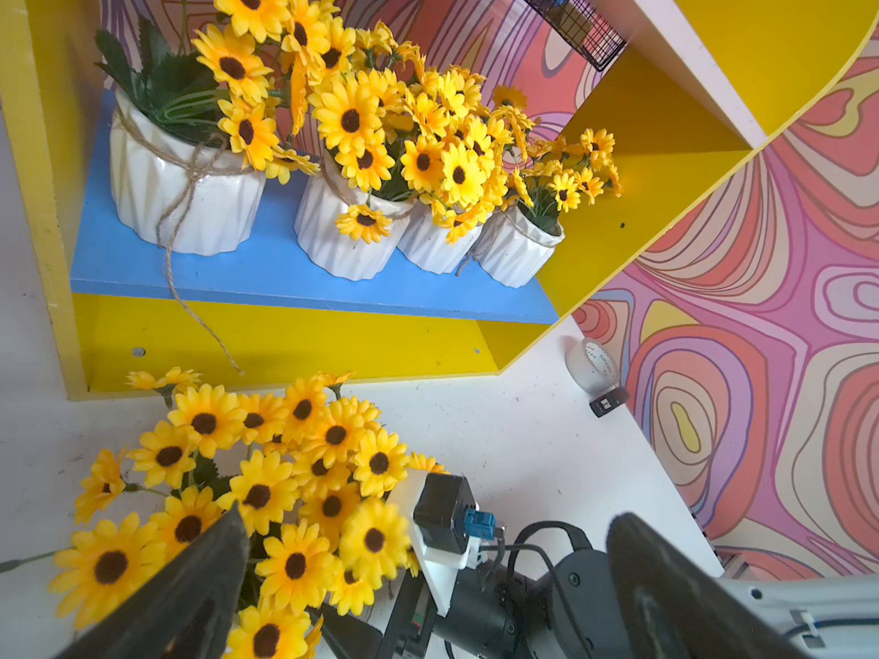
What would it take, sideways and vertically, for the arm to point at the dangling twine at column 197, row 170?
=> 13.5 cm left; 6.6 cm up
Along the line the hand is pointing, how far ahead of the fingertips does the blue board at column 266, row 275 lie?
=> approximately 20.9 cm
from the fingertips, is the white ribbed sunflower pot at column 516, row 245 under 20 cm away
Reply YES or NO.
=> NO
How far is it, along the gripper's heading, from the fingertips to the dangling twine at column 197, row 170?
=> approximately 17.2 cm
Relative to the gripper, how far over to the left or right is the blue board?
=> 12.3 cm left
